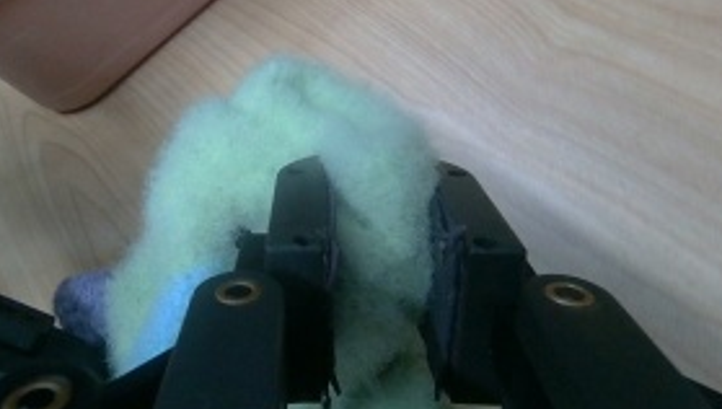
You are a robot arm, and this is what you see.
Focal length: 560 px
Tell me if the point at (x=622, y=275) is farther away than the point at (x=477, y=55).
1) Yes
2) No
2) No
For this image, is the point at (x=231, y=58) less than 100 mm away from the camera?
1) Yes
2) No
2) No
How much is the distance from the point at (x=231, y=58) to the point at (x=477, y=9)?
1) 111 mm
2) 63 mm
1) 111 mm
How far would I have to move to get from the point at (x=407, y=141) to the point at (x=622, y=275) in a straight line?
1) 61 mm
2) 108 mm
2) 108 mm
